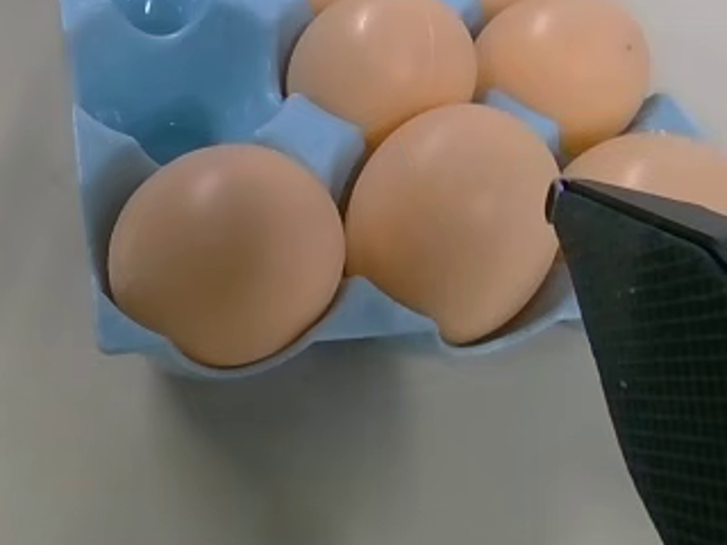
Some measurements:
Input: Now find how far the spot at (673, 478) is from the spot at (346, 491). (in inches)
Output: 3.3in.
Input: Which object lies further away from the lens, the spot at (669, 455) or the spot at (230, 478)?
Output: The spot at (230, 478).
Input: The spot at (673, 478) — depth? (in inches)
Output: 3.4in.
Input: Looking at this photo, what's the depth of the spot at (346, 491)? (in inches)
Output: 6.4in.
